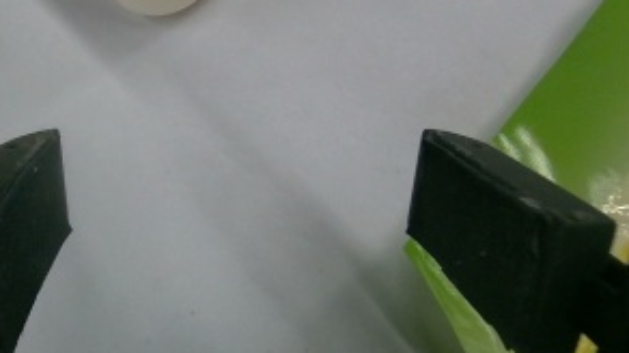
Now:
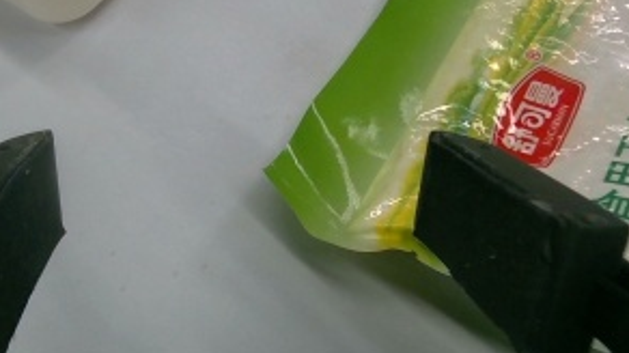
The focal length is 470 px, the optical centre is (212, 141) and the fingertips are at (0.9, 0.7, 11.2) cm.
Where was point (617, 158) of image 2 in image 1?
out of view
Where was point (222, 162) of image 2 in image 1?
[337, 220]
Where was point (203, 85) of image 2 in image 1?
[317, 116]
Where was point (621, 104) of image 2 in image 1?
out of view
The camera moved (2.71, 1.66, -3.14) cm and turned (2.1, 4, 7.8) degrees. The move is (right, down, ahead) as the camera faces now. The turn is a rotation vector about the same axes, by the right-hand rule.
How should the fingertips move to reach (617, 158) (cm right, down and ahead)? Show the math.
In image 1: out of view, so can't triangulate
Depth by eye ≈ 13.6 cm
Right of the camera = (x - centre x) * depth / focal length = (617 - 212) * 13.6 / 470 = 11.7 cm
Down from the camera = (y - centre y) * depth / focal length = (158 - 141) * 13.6 / 470 = 0.5 cm
Offset = (right, down, depth) - fingertips = (11.7, 0.5, 13.6) - (0.9, 0.7, 11.2) = (10.8, -0.2, 2.4) cm
Between the fingers? no
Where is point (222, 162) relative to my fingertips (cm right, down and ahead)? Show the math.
In image 1: (337, 220)
Lens distortion: small
Without the rotation = (337, 220) rotated by (-2.1, -4, -7.8) degrees = (314, 221)
Shift in x = 314 - 222 = 92 px
Pixels from centre = 314 - 212 = 102 px
Depth = (focal length * move right - pixels from centre * move ahead) / shift = (470 * 2.71 - 102 * (-3.14)) / 92 = (1273.7 - (-320.28)) / 92 = 1593.98 / 92 = 17.3 cm
Right of the camera = (x - centre x) * depth / focal length = (222 - 212) * 17.3 / 470 = 0.4 cm
Down from the camera = (y - centre y) * depth / focal length = (162 - 141) * 17.3 / 470 = 0.8 cm
Offset = (right, down, depth) - fingertips = (0.4, 0.8, 17.3) - (0.9, 0.7, 11.2) = (-0.5, 0.1, 6.1) cm
Between the fingers? no
